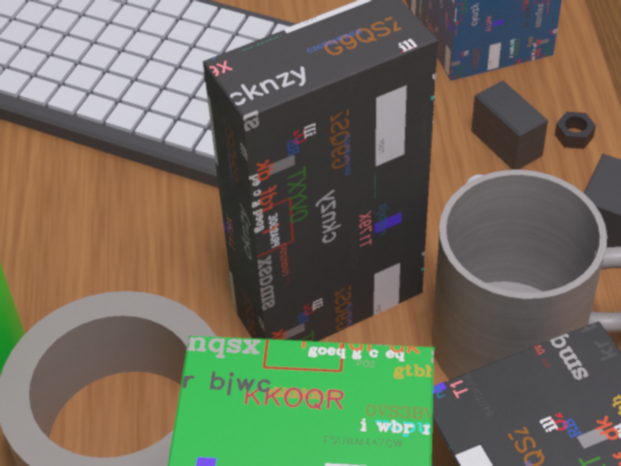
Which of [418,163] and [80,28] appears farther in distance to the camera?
[80,28]

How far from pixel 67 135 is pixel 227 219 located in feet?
0.589

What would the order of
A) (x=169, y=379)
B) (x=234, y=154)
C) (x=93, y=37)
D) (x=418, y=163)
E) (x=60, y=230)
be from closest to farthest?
(x=234, y=154), (x=418, y=163), (x=169, y=379), (x=60, y=230), (x=93, y=37)

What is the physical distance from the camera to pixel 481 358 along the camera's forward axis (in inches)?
24.16

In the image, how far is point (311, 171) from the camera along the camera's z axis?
564 mm

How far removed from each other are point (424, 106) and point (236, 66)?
0.288 feet

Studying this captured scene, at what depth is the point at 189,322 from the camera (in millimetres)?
615

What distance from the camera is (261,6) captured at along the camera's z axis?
82.7 cm

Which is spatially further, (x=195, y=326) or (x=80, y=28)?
(x=80, y=28)

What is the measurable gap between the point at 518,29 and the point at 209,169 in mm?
200

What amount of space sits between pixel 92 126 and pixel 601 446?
1.183 feet

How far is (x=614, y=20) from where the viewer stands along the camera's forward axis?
7.121 feet

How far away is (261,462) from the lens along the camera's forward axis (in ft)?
1.416

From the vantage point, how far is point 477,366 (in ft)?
2.034

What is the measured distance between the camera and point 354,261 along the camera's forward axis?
0.629 m

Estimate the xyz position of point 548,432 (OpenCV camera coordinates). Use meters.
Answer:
(0.094, 0.079, 0.520)

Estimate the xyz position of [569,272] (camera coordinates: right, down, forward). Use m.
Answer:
(0.127, 0.019, 0.645)
